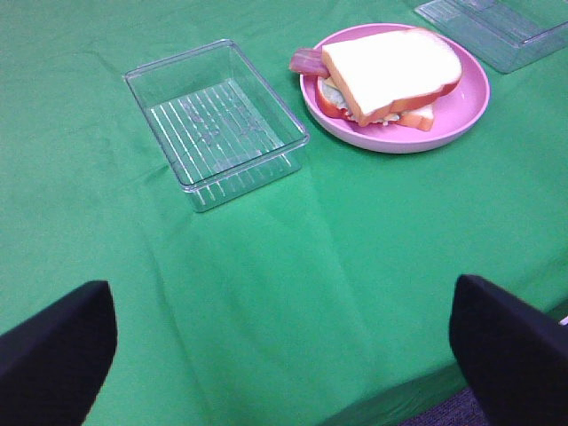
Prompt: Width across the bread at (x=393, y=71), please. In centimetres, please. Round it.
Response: approximately 14 cm

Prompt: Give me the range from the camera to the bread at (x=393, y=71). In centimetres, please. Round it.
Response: approximately 48 cm

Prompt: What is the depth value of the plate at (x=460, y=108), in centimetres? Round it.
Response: approximately 50 cm

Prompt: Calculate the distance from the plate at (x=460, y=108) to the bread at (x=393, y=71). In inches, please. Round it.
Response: approximately 4 in

